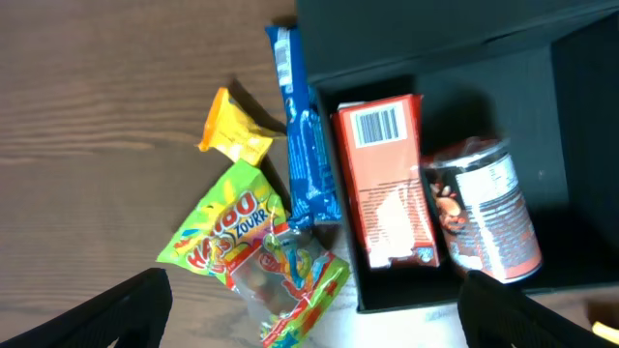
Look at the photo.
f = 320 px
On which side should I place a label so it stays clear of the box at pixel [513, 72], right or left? left
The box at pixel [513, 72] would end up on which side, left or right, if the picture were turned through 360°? right
